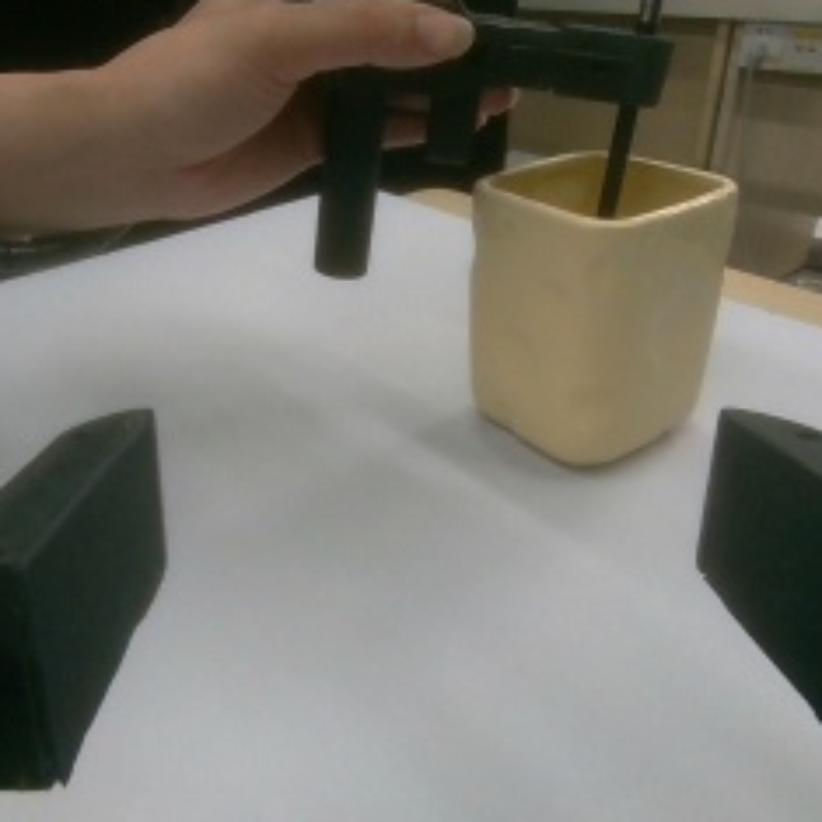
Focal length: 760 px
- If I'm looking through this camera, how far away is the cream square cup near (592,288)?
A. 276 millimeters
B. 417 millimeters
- A.
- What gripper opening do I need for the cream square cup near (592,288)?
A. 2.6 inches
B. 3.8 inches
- B.
